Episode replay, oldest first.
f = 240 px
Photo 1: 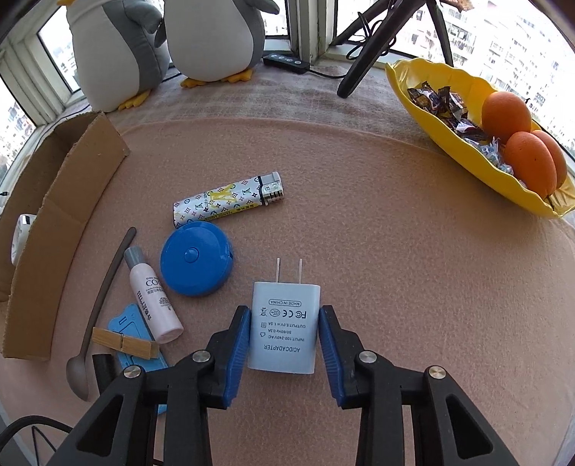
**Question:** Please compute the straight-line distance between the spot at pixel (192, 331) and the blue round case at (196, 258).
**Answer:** 1.8 inches

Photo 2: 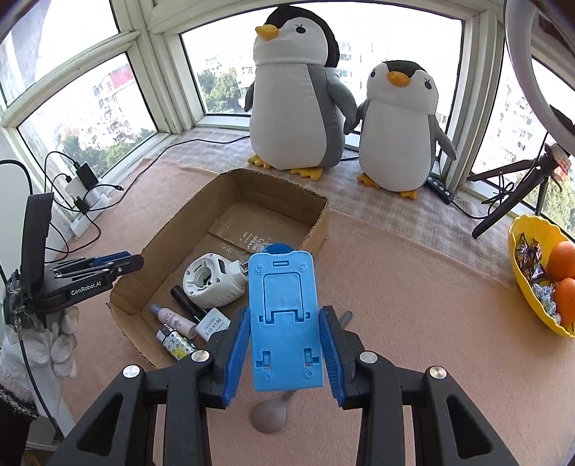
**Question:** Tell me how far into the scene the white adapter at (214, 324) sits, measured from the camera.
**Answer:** 8.8 inches

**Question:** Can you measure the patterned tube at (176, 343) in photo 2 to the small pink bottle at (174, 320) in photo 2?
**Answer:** 1.2 inches

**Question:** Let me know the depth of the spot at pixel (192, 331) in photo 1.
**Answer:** 5.1 inches

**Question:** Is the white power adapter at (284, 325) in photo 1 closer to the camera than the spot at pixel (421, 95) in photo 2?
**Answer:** yes

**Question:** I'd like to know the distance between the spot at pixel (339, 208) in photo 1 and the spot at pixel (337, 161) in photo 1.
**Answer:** 1.7 inches

